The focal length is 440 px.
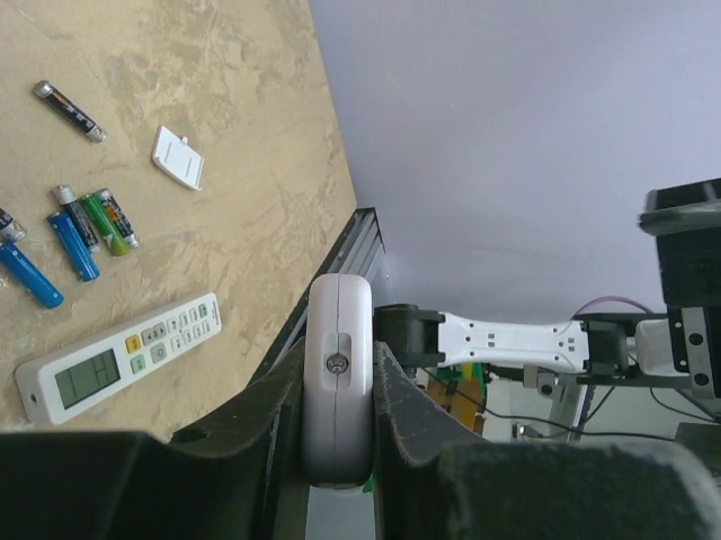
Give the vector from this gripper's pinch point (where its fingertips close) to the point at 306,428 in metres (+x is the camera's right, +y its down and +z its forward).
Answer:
(-0.006, 0.012, -0.046)

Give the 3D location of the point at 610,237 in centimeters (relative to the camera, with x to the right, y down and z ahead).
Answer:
(39.1, -5.8, 70.3)

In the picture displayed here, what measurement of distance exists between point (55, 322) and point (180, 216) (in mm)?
127

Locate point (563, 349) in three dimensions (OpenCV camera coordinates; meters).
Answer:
(0.242, 0.094, 0.540)

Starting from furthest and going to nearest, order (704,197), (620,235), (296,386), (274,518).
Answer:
1. (620,235)
2. (704,197)
3. (296,386)
4. (274,518)

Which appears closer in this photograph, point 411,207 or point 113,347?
point 113,347

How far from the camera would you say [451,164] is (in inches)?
27.66

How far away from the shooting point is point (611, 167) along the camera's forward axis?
25.27 inches

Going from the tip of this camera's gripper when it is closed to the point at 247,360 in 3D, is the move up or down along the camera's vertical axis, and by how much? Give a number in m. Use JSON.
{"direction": "down", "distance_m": 0.061}

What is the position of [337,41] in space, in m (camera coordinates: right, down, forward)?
(-0.044, -0.340, 0.637)

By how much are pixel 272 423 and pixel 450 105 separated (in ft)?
2.136

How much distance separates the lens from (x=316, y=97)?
597mm

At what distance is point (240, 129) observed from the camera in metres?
0.430

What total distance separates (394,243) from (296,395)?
2.384ft

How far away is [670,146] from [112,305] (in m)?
0.701

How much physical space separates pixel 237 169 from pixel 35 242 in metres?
0.208

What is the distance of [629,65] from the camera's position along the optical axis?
56.6cm

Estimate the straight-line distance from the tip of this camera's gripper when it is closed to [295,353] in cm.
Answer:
2.8

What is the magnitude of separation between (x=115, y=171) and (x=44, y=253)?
2.97 inches

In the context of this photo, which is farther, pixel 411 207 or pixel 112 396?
pixel 411 207

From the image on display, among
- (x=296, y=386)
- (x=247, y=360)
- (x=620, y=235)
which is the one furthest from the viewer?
(x=620, y=235)

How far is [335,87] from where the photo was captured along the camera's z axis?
675 mm

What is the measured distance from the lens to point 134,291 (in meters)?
0.306

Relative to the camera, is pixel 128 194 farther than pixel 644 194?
No

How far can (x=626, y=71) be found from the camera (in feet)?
1.868

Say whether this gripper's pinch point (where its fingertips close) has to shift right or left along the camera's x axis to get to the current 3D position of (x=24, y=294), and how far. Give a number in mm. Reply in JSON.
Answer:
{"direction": "left", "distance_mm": 180}

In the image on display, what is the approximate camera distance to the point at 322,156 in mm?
616
